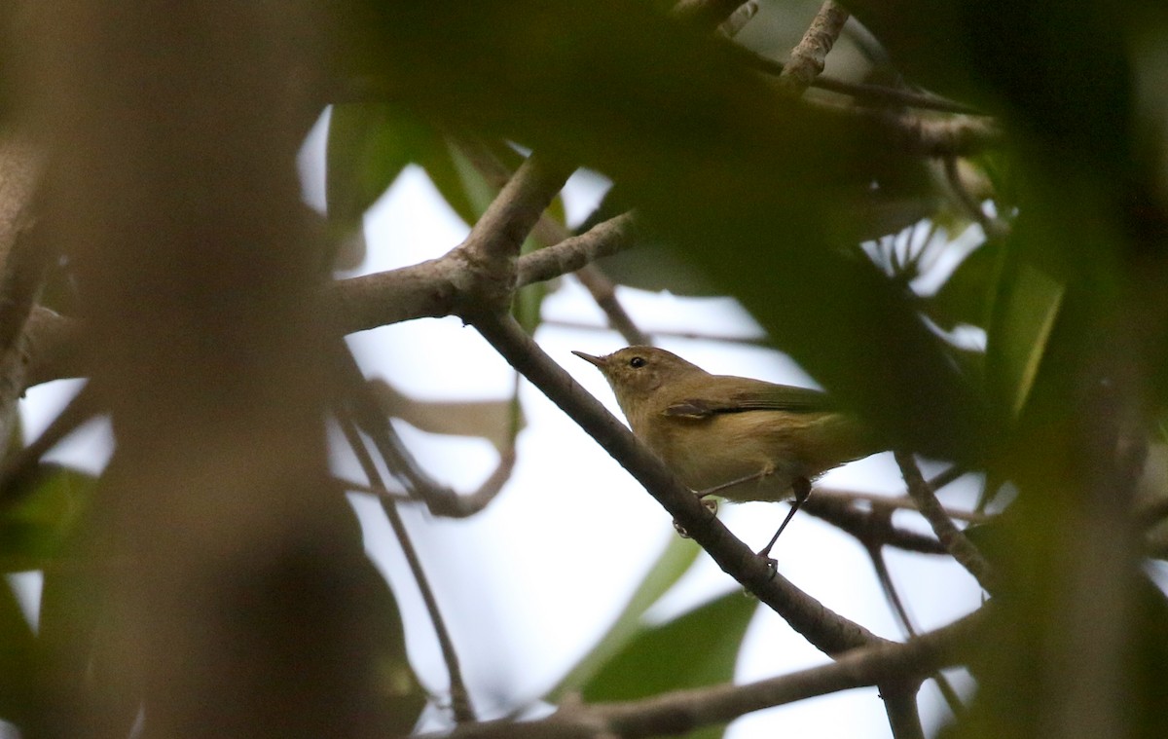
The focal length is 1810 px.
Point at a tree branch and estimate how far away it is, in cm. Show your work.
Location: (673, 493)
Endpoints: (477, 314), (845, 650)
Size in the image = sqrt((845 - 477)**2 + (650 - 314)**2) = 498 px
True size ~ 12.9 cm
Depth = focal length * true size / size in the image = 1810 * 12.9 / 498 = 46.9 cm
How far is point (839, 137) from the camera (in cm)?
26.3
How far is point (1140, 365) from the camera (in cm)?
26.5
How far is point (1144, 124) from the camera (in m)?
0.259
